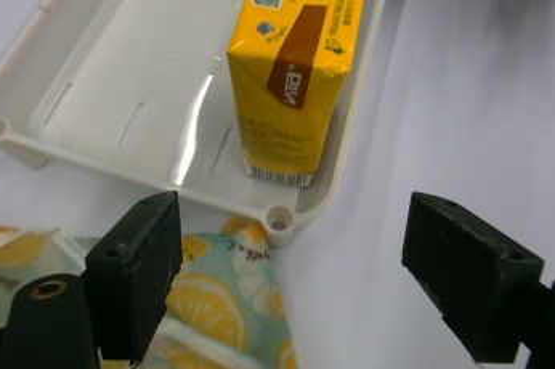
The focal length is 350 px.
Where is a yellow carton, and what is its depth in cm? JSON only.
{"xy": [294, 36], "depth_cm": 11.3}
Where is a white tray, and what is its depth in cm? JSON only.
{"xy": [106, 97], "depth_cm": 23.5}
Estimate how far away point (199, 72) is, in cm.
24.0
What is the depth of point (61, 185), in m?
0.22
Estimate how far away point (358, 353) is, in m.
0.18
